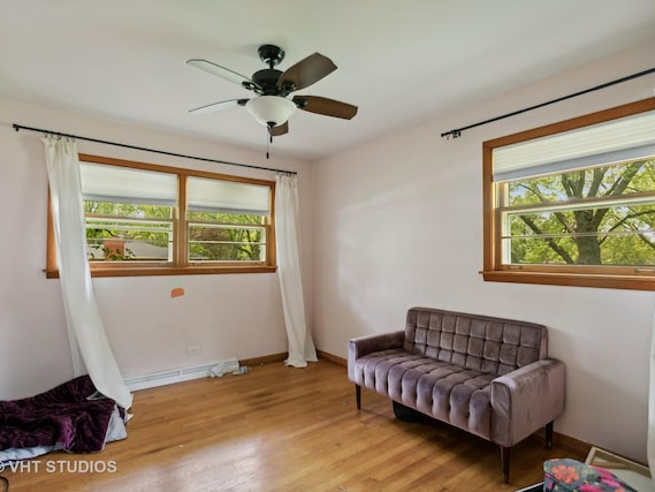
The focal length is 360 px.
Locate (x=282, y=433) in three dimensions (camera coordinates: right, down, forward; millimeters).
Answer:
(-340, 1416, 2691)

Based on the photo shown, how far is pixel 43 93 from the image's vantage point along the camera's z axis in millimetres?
2840

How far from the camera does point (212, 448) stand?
8.12ft

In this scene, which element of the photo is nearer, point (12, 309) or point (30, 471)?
point (30, 471)

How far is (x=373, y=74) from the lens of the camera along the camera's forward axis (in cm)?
258

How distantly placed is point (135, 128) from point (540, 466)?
4.38m

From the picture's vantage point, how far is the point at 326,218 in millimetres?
4704

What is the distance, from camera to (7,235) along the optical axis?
9.69 ft

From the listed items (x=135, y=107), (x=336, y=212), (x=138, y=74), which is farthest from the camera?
(x=336, y=212)

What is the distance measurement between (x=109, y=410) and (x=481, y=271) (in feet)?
10.4

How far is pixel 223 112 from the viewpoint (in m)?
3.17

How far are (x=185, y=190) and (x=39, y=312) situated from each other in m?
1.73

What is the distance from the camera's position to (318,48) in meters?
2.25

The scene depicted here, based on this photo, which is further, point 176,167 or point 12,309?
point 176,167

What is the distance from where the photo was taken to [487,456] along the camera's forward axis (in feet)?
7.87

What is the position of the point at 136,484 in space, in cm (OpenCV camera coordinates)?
(-112, 139, 207)

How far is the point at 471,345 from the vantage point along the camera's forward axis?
2869mm

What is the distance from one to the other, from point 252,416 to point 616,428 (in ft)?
8.40

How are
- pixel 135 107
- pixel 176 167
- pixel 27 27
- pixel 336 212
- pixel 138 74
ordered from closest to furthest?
1. pixel 27 27
2. pixel 138 74
3. pixel 135 107
4. pixel 176 167
5. pixel 336 212

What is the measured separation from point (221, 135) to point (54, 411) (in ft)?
9.43

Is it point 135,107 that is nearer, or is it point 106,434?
point 106,434

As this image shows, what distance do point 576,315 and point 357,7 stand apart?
240 centimetres

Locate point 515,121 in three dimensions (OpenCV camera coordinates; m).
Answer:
(1.48, -0.98, 2.84)
